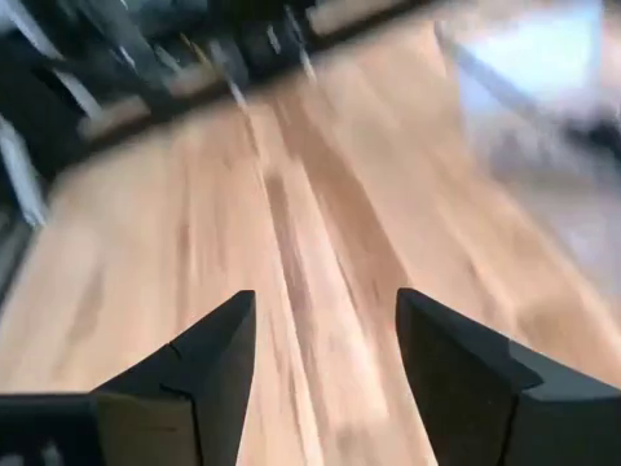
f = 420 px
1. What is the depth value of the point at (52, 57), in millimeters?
The point at (52, 57) sits about 519 mm away.
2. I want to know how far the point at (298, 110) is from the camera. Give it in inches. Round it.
20 in from the camera.
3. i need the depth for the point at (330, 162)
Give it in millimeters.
About 422 mm from the camera.
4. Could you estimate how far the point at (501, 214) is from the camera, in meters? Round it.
0.31 m.
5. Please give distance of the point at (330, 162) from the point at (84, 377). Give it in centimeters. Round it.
Just about 29 cm.
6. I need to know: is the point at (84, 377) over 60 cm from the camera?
No
